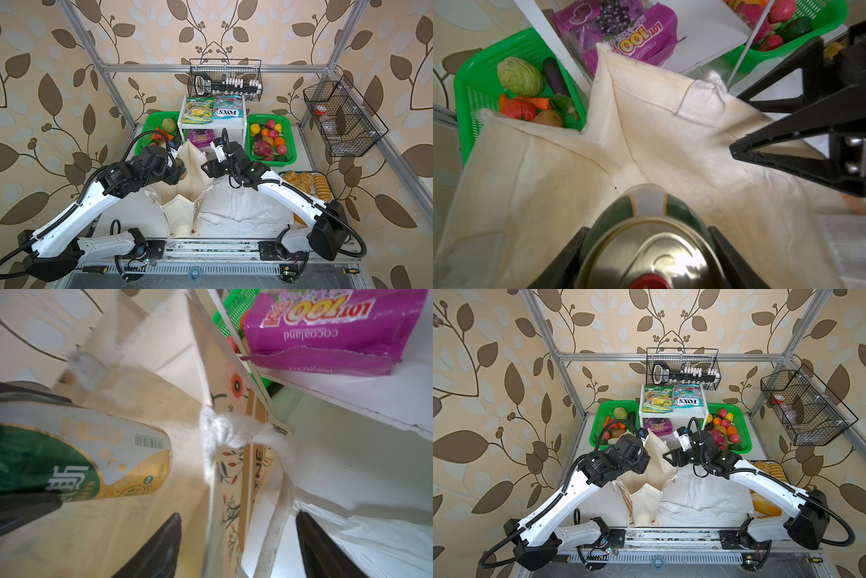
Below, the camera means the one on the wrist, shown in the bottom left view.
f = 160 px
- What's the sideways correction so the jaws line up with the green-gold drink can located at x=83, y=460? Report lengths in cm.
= left 10.5
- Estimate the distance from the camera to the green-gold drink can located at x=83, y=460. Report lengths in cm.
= 11.1
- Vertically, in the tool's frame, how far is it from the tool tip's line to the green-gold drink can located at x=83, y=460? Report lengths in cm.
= up 1.9
